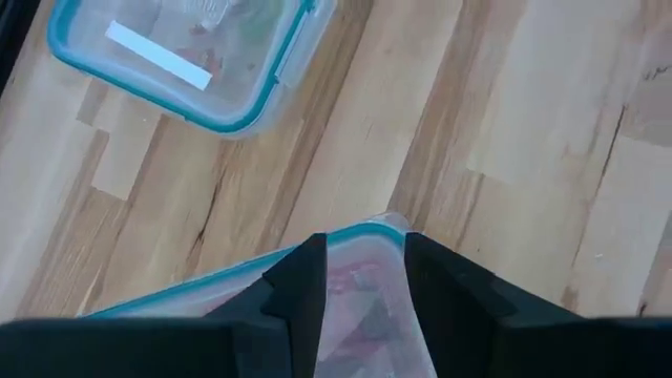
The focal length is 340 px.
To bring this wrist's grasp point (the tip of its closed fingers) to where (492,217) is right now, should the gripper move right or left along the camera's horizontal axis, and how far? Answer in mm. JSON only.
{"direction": "right", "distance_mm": 101}

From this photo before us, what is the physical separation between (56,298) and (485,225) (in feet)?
1.251

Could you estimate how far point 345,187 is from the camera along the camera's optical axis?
0.878 ft

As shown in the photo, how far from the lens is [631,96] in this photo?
23.4cm

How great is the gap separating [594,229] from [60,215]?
449mm

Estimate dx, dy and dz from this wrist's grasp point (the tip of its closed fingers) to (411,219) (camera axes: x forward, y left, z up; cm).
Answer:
(14.5, -4.4, -0.2)

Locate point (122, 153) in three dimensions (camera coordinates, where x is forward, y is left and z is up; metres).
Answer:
(0.312, 0.201, 0.036)

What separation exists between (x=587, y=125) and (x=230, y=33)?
0.968 feet

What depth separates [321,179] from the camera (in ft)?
0.892

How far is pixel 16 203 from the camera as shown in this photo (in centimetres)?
33.2

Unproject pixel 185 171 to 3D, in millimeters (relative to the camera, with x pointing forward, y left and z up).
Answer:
(297, 135, 18)

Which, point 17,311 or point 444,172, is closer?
point 444,172

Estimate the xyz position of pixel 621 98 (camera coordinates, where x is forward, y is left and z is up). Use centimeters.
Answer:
(23.5, -19.7, 6.6)

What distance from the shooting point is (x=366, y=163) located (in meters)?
0.266

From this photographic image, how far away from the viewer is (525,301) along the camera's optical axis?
2.49 inches

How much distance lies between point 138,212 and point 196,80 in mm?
149

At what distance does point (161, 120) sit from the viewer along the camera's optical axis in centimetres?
30.8

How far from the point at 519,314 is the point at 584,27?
0.276 m

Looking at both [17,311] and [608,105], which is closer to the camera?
[608,105]

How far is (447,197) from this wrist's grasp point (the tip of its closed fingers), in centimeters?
15.9

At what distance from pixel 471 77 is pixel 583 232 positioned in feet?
0.445

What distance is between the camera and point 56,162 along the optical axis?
1.072ft

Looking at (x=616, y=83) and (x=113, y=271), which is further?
(x=113, y=271)

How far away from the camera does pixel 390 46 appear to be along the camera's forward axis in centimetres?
27.2

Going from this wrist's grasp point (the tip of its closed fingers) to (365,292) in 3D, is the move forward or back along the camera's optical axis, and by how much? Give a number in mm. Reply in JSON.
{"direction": "forward", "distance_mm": 146}
